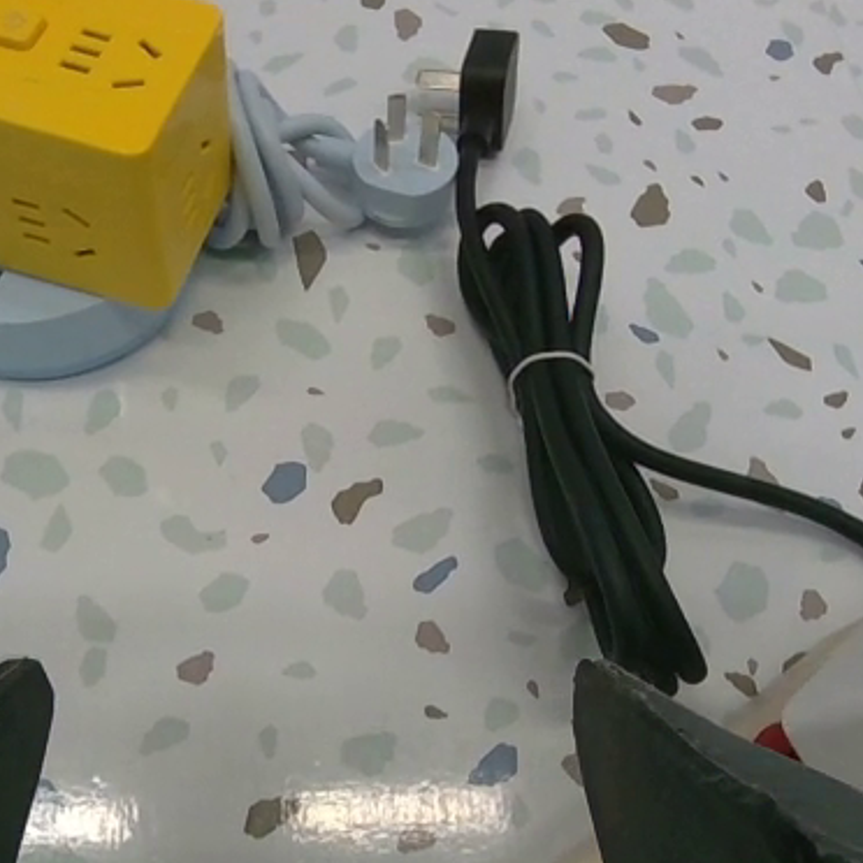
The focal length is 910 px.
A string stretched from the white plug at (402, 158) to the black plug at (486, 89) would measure 4.5 cm.
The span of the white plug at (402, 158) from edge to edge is 3.5 cm.
